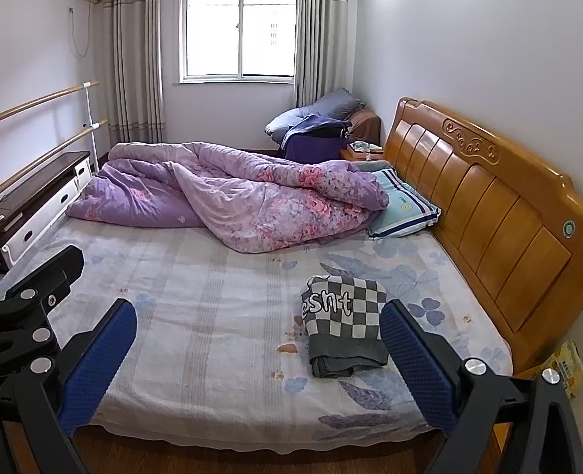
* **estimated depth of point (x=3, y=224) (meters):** 1.39
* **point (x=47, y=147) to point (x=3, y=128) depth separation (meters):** 0.66
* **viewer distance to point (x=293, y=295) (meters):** 1.12
